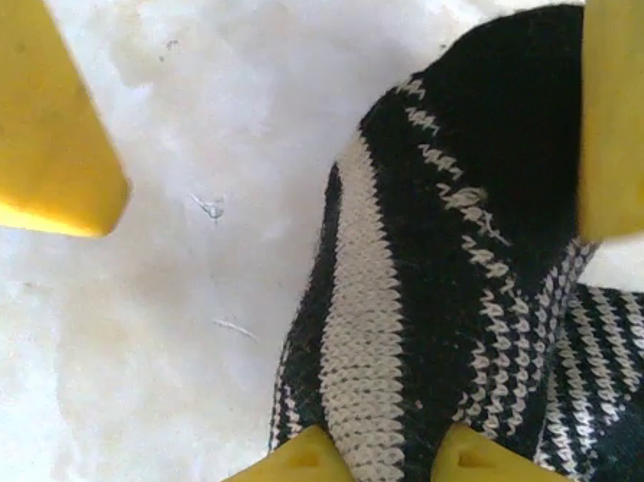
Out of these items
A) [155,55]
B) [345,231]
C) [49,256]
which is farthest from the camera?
[155,55]

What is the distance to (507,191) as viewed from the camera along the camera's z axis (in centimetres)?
8.8

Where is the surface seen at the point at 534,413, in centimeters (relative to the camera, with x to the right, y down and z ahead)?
(3.5, 2.8, 9.0)

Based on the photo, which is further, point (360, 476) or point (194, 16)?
point (194, 16)

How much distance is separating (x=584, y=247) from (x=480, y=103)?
0.100 ft

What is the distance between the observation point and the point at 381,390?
79mm

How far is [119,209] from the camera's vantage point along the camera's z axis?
0.411 feet

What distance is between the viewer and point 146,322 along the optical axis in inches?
5.29

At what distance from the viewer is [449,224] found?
0.088m

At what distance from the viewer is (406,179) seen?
0.095 metres

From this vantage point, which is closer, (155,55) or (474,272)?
(474,272)

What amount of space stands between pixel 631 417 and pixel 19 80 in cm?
13.0

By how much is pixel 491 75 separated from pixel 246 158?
76 millimetres

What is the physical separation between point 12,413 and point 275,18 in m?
0.127

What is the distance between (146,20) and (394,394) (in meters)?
0.144

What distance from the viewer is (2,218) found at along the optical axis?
0.353 feet

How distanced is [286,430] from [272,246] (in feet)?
0.190

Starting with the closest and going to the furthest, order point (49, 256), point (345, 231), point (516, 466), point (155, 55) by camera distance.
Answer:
1. point (516, 466)
2. point (345, 231)
3. point (49, 256)
4. point (155, 55)

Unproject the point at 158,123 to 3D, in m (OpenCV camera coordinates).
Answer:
(-0.044, -0.032, 0.159)

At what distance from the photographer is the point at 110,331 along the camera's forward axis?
13.4 cm

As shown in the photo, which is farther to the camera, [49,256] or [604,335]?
[49,256]

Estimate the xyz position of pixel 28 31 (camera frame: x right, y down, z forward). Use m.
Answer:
(-0.052, -0.037, 0.105)

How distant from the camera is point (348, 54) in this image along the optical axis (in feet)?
0.551
